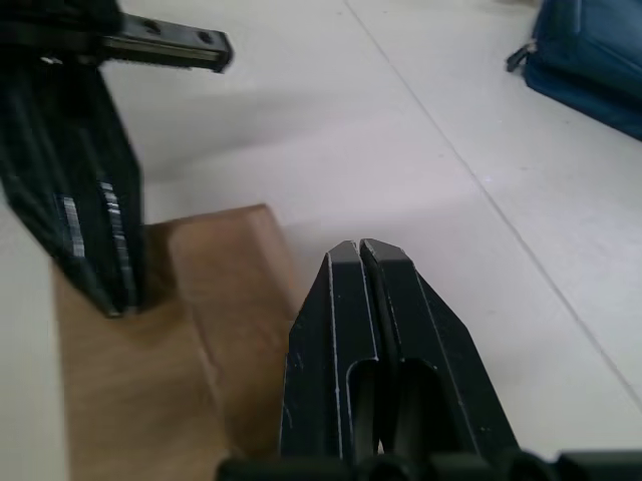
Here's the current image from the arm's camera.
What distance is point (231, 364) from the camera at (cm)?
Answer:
The depth of point (231, 364) is 10.3cm.
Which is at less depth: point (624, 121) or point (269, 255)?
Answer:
Checking point (624, 121) against point (269, 255), the one with less depth is point (269, 255).
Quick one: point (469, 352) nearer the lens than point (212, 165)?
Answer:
Yes.
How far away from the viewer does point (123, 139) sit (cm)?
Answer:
The photo places point (123, 139) at a depth of 12.0cm.
